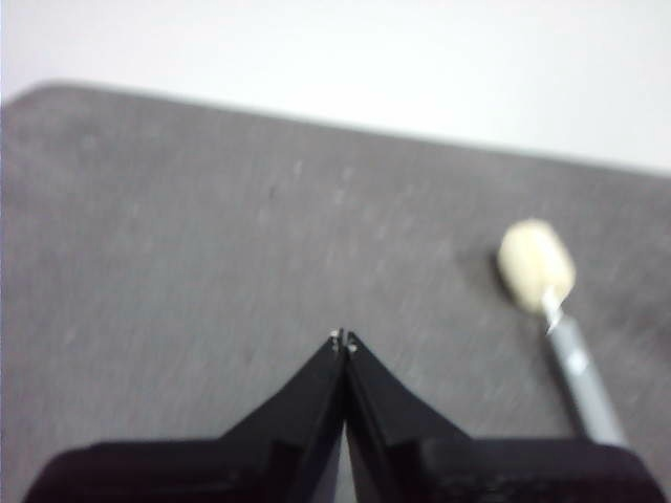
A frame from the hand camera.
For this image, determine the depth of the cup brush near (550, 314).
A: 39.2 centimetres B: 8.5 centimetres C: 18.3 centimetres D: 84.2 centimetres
A: 39.2 centimetres

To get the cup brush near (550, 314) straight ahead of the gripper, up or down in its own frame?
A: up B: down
B: down

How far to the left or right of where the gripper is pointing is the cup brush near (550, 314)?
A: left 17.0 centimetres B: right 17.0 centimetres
B: right 17.0 centimetres

